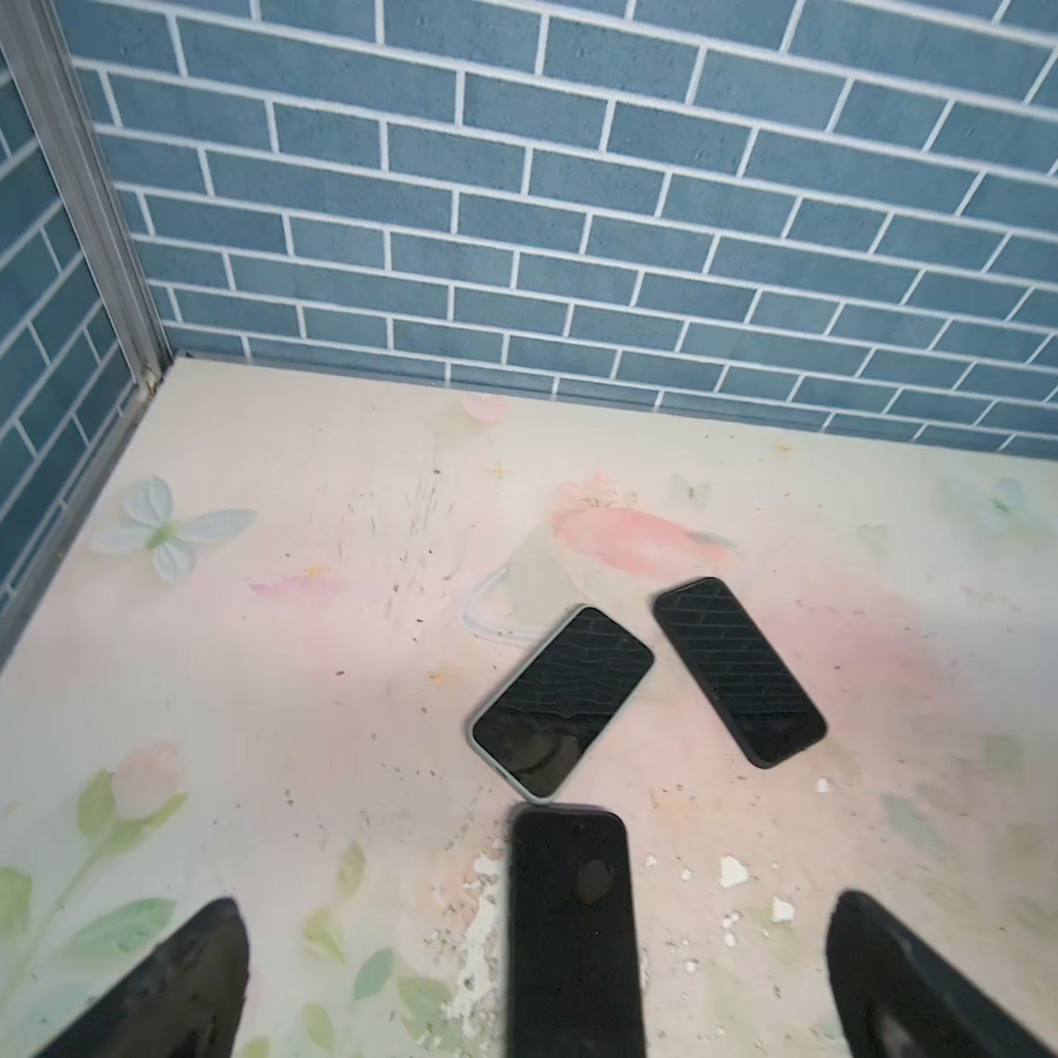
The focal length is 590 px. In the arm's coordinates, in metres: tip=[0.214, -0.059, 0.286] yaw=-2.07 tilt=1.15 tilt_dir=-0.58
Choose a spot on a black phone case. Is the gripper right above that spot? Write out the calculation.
Black phone case: at (681, 648)
Where the gripper would land: (428, 1042)
Gap right in the picture ~ 0.175 m
Gap up in the picture ~ 0.233 m
Picture right, in the arm's axes = (cos(yaw), sin(yaw)) = (cos(-2.07), sin(-2.07)) = (-0.479, -0.878)
Picture up, in the arm's axes = (-sin(yaw), cos(yaw)) = (0.878, -0.479)
Move = gap right * picture right + gap up * picture up = 0.175 * (-0.479, -0.878) + 0.233 * (0.878, -0.479) = (0.121, -0.265) m
Goal = tip + move = (0.214, -0.059) + (0.121, -0.265) = (0.335, -0.324) m
Distance to move = sqrt(0.121**2 + (-0.265)**2) = 0.291 m
Lined up (within 0.02 m)? 0.291 >= 0.02, so no
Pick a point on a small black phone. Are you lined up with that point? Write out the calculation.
Small black phone: at (576, 1001)
Where the gripper would land: (428, 1042)
Gap right in the picture ~ 0.077 m
Gap up in the picture ~ 0.016 m
Picture right, in the arm's axes = (cos(yaw), sin(yaw)) = (cos(-2.07), sin(-2.07)) = (-0.479, -0.878)
Picture up, in the arm's axes = (-sin(yaw), cos(yaw)) = (0.878, -0.479)
Move = gap right * picture right + gap up * picture up = 0.077 * (-0.479, -0.878) + 0.016 * (0.878, -0.479) = (-0.023, -0.075) m
Goal = tip + move = (0.214, -0.059) + (-0.023, -0.075) = (0.191, -0.134) m
Distance to move = sqrt((-0.023)**2 + (-0.075)**2) = 0.078 m
Lined up (within 0.02 m)? 0.078 >= 0.02, so no
